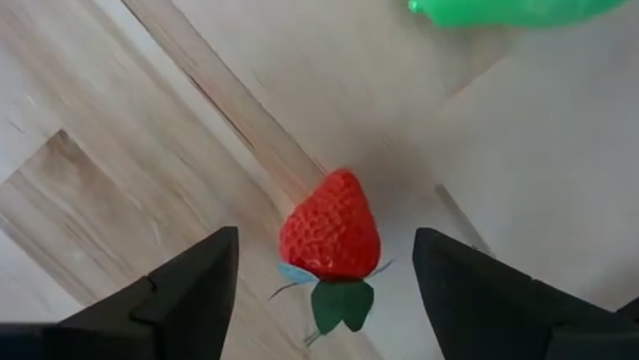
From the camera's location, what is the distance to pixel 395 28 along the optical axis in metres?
0.13

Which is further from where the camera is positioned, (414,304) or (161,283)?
(414,304)

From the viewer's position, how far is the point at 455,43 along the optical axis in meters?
0.13

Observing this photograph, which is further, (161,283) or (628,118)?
(628,118)

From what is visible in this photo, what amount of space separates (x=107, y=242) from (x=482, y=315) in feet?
0.40

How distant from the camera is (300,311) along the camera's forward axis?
5.75 inches

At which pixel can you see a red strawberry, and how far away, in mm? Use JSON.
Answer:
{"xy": [331, 227], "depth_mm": 114}

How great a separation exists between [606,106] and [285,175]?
11.0 cm

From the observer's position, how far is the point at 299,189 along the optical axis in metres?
0.14

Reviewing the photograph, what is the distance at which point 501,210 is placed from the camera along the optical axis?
5.60 inches

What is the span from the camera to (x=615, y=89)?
0.444ft

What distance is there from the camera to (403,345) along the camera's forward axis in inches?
5.99

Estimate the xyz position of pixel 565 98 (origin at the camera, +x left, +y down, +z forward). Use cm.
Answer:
(-8.2, -2.7, 13.5)

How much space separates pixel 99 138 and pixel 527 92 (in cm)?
14.3

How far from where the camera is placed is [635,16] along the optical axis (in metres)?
0.13

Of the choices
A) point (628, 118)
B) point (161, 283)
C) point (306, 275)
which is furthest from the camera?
point (628, 118)

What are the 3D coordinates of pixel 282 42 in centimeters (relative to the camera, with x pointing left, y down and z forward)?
(1.2, -4.4, 12.5)

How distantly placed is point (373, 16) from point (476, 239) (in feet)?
0.28
